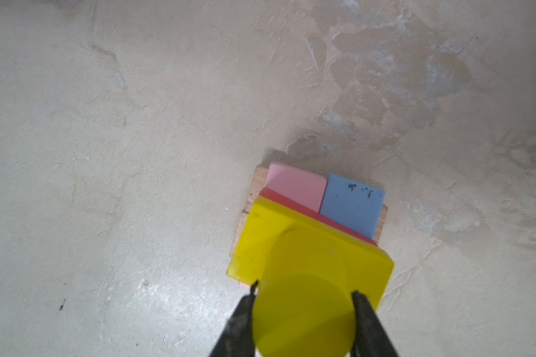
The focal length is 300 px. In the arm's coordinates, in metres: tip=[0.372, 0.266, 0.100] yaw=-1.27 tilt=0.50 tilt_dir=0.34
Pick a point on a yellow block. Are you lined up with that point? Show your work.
Yellow block: pixel (308, 262)
Where the gripper would land: (299, 317)
Error right in the picture ≈ 0.002 m
Error up in the picture ≈ 0.018 m
Picture right, in the arm's axes = (cos(yaw), sin(yaw)) = (cos(-1.27), sin(-1.27)) = (0.296, -0.955)
Picture up, in the arm's axes = (-sin(yaw), cos(yaw)) = (0.955, 0.296)
Move = error right * picture right + error up * picture up = 0.002 * (0.296, -0.955) + 0.018 * (0.955, 0.296) = (0.018, 0.003) m
New position = tip + move = (0.372, 0.266) + (0.018, 0.003) = (0.390, 0.269) m
Length of the move = sqrt(0.018^2 + 0.003^2) = 0.018 m
Lined up (within 0.02 m)? 0.018 < 0.02, so yes
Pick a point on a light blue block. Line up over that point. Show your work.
Light blue block: pixel (353, 201)
Where the gripper would land: (299, 317)
Error right in the picture ≈ 0.025 m
Error up in the picture ≈ 0.028 m
Picture right, in the arm's axes = (cos(yaw), sin(yaw)) = (cos(-1.27), sin(-1.27)) = (0.296, -0.955)
Picture up, in the arm's axes = (-sin(yaw), cos(yaw)) = (0.955, 0.296)
Move = error right * picture right + error up * picture up = 0.025 * (0.296, -0.955) + 0.028 * (0.955, 0.296) = (0.034, -0.016) m
New position = tip + move = (0.372, 0.266) + (0.034, -0.016) = (0.406, 0.250) m
Length of the move = sqrt(0.034^2 + (-0.016)^2) = 0.038 m
Lined up before moving (within 0.02 m)? 0.038 >= 0.02, so no
